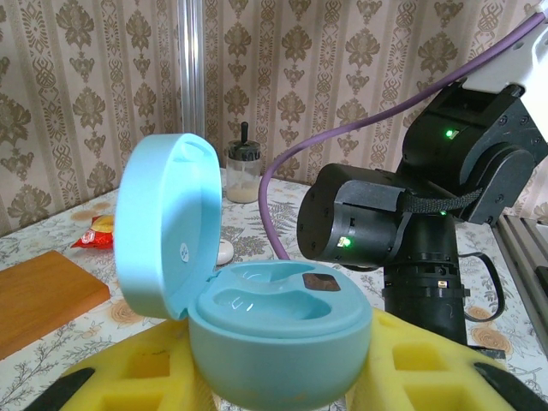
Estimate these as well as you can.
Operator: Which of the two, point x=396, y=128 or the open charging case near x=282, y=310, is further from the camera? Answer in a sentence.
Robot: Point x=396, y=128 is more distant.
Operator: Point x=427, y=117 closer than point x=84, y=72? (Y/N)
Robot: Y
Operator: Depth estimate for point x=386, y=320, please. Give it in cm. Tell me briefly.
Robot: Looks like 7.6 cm.
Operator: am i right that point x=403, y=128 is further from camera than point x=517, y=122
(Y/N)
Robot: Y
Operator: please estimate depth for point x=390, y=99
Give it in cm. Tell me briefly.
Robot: Roughly 67.9 cm.
